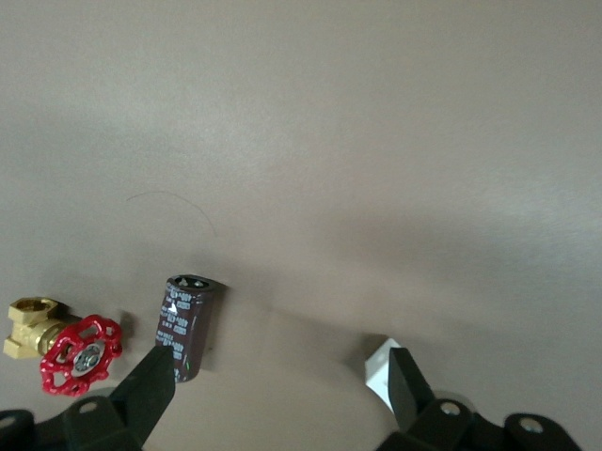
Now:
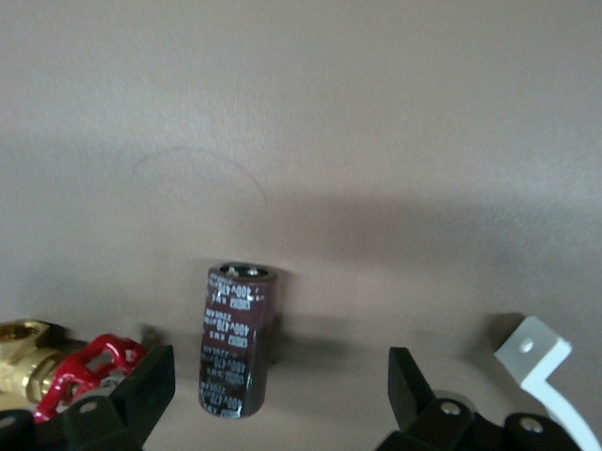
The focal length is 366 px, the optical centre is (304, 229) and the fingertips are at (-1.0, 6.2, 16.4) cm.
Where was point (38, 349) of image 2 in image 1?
[48, 319]
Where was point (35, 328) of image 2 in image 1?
[48, 304]
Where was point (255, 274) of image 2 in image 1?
[199, 285]
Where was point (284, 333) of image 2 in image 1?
[219, 329]
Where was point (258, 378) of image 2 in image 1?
[193, 357]
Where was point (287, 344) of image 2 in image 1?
[221, 337]
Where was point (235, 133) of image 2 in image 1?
[200, 186]
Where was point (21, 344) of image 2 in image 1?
[37, 314]
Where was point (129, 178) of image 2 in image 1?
[123, 208]
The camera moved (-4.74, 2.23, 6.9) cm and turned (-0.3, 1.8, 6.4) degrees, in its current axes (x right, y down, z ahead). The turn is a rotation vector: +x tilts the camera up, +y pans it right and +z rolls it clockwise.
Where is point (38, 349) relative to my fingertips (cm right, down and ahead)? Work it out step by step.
Match in image 1: (48, 319)
Lens distortion: small
Corrected for the turn = (48, 319) rotated by (0.3, -1.8, -6.4) degrees = (43, 348)
Disparity in x = 43 − 38 = 5 px, too small to triangulate
Estimated depth ≈ 16.7 cm
Right of the camera ≈ -12.3 cm
Down from the camera ≈ 5.5 cm
From the fingertips = (right, down, depth) − fingertips = (-12.3, 5.5, 16.7) − (-1.0, 6.2, 16.4) = (-11.3, -0.7, 0.3) cm
Would closing now pinch that exact spot? no
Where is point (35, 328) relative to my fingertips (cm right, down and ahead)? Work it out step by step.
Match in image 1: (48, 304)
Lens distortion: small
Corrected for the turn = (48, 304) rotated by (0.3, -1.8, -6.4) degrees = (41, 333)
Disparity in x = 41 − 35 = 6 px, too small to triangulate
Estimated depth ≈ 17.5 cm
Right of the camera ≈ -13.0 cm
Down from the camera ≈ 4.8 cm
From the fingertips = (right, down, depth) − fingertips = (-13.0, 4.8, 17.5) − (-1.0, 6.2, 16.4) = (-12.0, -1.4, 1.1) cm
Would closing now pinch that exact spot? no
